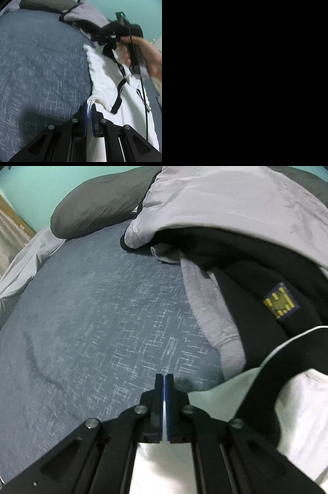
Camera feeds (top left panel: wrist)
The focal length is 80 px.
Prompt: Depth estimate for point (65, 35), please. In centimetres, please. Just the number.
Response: 27.5

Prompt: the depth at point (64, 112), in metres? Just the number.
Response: 0.121

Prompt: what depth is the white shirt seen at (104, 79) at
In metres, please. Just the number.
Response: 0.188

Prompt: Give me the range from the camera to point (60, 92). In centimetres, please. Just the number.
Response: 13.7

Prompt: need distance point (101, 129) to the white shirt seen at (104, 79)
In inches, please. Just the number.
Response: 5.5

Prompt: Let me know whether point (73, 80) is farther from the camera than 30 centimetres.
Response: no

